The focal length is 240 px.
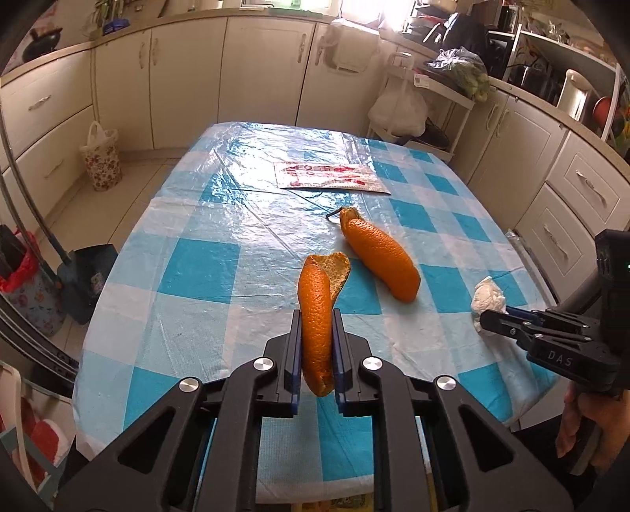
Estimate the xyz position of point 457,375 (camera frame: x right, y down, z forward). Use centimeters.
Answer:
(10.7, 8.9, 14.0)

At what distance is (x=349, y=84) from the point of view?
828mm

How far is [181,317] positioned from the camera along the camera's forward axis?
0.135 metres

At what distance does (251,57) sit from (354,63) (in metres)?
0.423

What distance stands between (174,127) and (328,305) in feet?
3.984

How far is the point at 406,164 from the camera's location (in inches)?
15.10

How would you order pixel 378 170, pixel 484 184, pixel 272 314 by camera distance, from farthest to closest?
pixel 484 184, pixel 378 170, pixel 272 314

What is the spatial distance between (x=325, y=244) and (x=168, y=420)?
178mm

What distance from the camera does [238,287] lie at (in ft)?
0.530

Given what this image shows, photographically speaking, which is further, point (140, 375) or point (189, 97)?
point (189, 97)

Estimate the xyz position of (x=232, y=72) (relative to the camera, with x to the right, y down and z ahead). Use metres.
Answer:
(-0.341, -0.770, 0.760)

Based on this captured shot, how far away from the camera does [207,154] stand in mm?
284

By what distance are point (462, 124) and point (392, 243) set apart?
3.274 ft

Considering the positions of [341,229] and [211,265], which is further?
[341,229]

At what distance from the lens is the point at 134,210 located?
766 mm

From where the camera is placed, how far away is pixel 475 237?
0.900 feet

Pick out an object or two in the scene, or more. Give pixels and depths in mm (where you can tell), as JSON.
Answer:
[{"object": "worktop", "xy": [530, 98]}, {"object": "flat printed wrapper", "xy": [330, 177], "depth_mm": 291}, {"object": "red liner", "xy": [31, 263]}]

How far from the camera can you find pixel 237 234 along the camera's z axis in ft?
0.643
